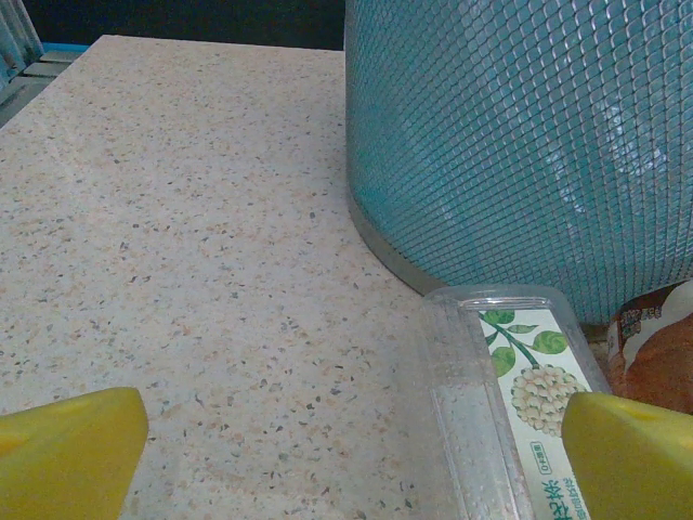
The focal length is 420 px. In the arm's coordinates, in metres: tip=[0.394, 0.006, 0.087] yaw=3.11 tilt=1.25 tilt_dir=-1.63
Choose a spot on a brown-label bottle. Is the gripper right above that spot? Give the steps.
Brown-label bottle: at (655, 347)
Where the gripper would land: (334, 506)
Offset right in the image ≈ 0.108 m
Offset up in the image ≈ 0.040 m
Image right, in the arm's axes = (cos(yaw), sin(yaw)) = (cos(3.11), sin(3.11)) = (-1.000, 0.032)
Image up, in the arm's axes = (-sin(yaw), cos(yaw)) = (-0.032, -1.000)
Move = offset right · image right + offset up · image up = 0.108 · (-1.000, 0.032) + 0.040 · (-0.032, -1.000) = (-0.109, -0.037) m
Target = tip + move = (0.394, 0.006) + (-0.109, -0.037) = (0.285, -0.031) m
Distance to move = √((-0.109)² + (-0.037)²) = 0.115 m
Lined up (within 0.02 m)? 0.115 ≥ 0.02, so no
